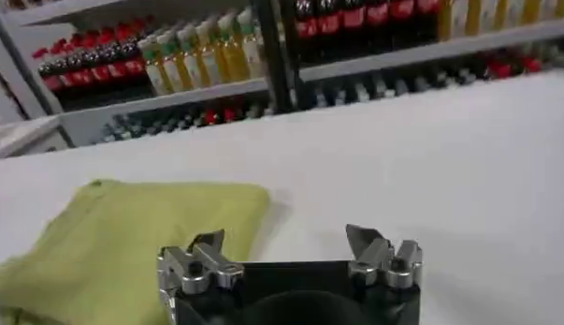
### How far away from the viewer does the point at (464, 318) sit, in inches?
8.0 in.

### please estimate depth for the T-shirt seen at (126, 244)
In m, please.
0.314 m.

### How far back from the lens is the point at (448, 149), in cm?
36.9 cm.

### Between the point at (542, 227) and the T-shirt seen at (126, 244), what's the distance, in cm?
38.0 cm.

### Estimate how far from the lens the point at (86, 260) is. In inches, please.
11.9 in.

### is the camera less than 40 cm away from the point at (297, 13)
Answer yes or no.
No.

